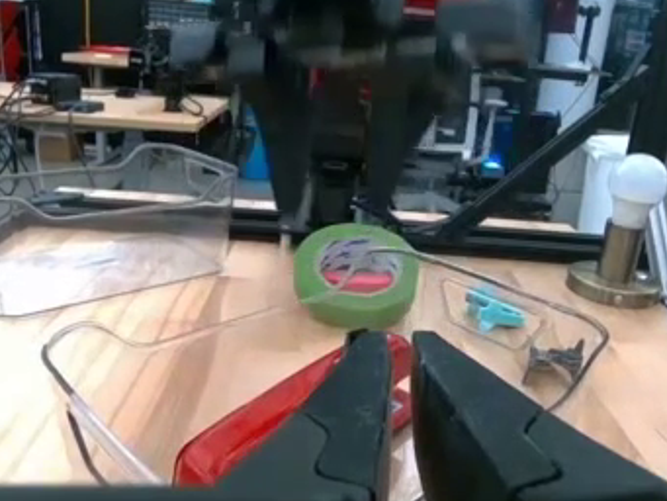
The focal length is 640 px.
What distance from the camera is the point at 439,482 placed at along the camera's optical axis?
0.09 meters

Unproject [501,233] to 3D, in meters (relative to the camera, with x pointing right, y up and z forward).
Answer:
(0.212, 0.021, 0.793)

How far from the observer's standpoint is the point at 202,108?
2.17m

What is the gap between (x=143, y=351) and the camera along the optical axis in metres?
0.50

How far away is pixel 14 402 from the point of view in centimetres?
42.0

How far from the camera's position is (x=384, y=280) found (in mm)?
566

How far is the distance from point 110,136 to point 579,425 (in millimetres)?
1964

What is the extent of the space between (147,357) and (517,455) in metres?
0.46

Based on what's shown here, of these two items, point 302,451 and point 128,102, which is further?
point 128,102

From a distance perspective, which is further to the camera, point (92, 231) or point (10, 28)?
point (10, 28)

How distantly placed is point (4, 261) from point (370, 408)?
54.3cm

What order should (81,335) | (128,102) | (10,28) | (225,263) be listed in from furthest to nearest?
(10,28)
(128,102)
(225,263)
(81,335)

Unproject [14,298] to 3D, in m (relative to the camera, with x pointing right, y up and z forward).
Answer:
(-0.271, -0.041, 0.542)

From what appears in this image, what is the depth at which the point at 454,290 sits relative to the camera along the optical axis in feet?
2.17

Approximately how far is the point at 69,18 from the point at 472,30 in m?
4.79

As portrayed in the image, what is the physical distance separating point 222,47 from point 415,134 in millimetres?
107

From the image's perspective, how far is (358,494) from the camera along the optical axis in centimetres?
5.7

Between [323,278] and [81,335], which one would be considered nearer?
[81,335]

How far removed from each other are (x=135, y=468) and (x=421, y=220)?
53.0cm

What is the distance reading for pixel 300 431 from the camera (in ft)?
0.23

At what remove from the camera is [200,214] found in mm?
632

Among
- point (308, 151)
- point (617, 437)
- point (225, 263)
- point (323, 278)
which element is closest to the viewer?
point (308, 151)

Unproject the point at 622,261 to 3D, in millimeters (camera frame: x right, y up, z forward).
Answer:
(310, -11, 669)
